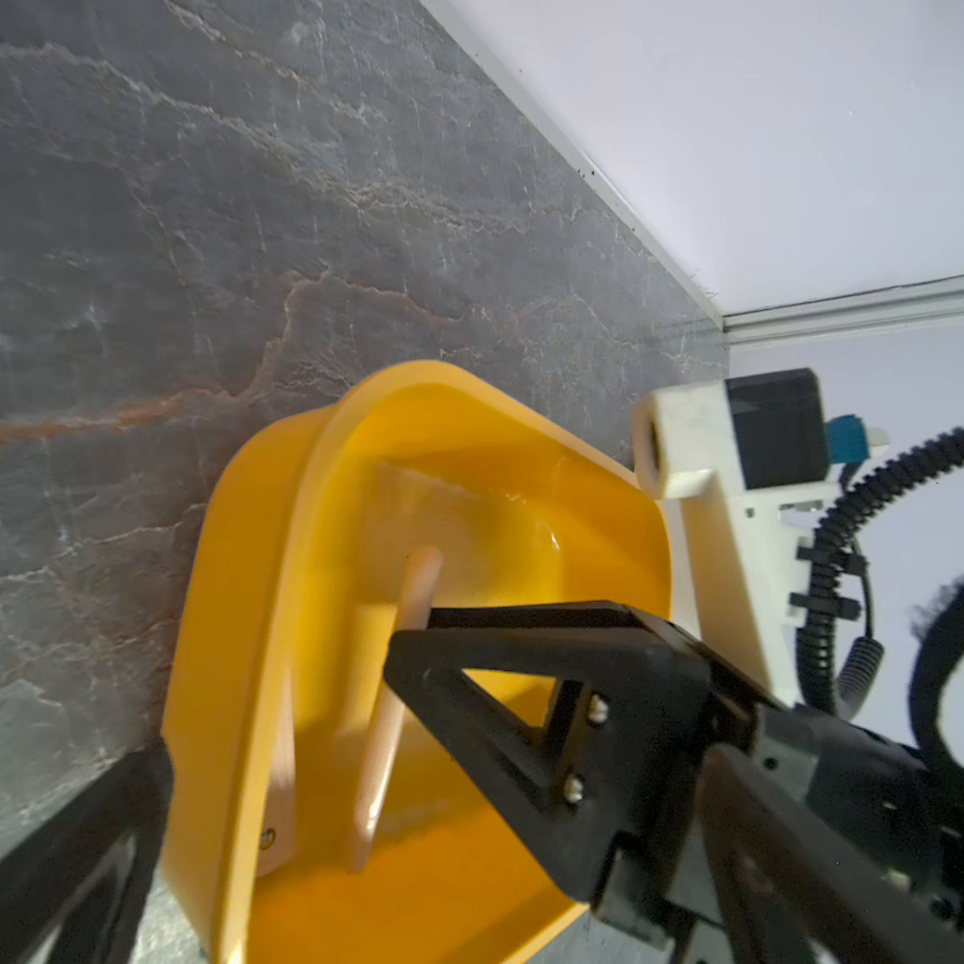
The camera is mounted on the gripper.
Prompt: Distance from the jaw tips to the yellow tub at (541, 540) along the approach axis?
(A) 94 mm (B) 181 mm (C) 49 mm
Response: (B)

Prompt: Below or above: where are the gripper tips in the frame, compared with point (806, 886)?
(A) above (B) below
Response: (A)

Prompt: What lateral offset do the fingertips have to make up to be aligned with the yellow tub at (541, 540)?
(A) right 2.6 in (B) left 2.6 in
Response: (A)

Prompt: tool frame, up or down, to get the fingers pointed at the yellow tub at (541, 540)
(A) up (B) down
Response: (B)

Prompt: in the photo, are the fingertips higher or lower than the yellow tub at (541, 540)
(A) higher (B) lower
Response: (B)

